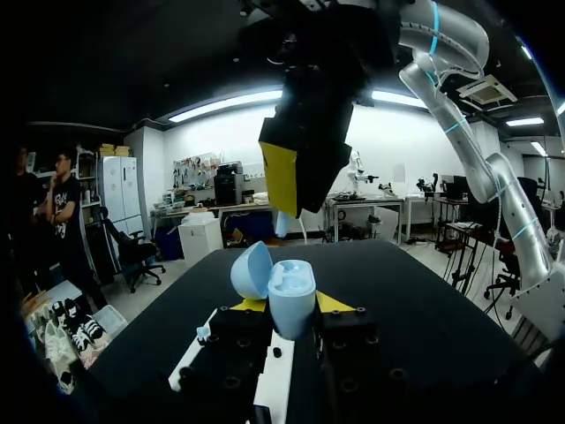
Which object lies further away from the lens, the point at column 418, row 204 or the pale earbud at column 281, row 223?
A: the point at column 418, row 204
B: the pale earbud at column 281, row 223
A
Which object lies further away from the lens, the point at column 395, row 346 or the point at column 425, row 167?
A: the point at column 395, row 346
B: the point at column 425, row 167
B
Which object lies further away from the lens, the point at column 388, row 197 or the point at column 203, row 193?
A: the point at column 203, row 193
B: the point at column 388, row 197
A
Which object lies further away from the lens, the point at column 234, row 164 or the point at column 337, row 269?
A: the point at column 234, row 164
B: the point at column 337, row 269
A
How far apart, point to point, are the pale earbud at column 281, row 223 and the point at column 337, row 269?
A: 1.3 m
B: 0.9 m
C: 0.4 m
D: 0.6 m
C
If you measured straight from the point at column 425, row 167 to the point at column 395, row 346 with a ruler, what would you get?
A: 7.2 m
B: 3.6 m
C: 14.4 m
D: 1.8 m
B
